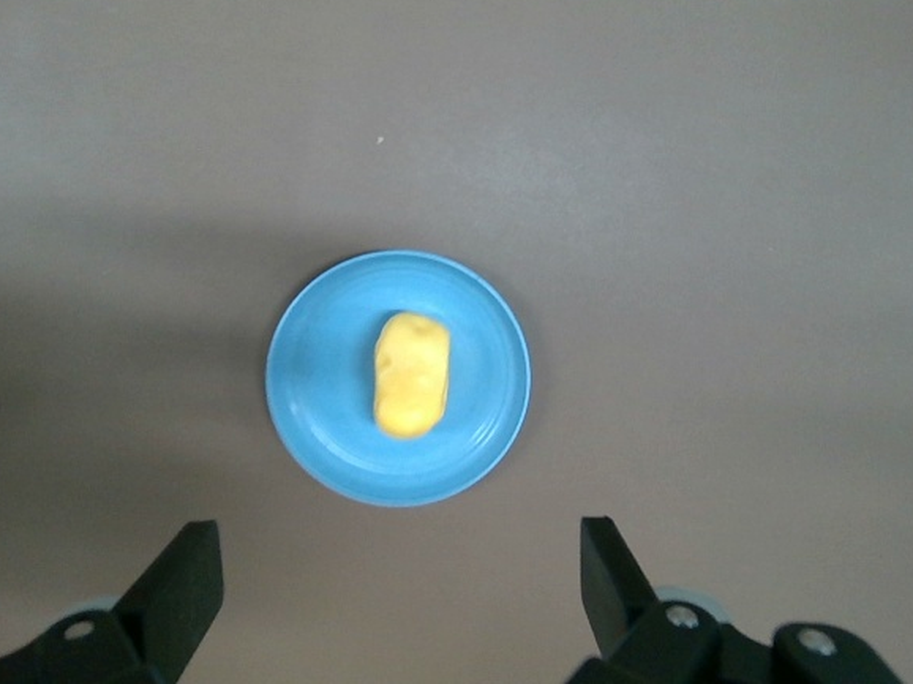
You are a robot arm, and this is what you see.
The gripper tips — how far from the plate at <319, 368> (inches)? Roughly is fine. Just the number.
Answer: 12
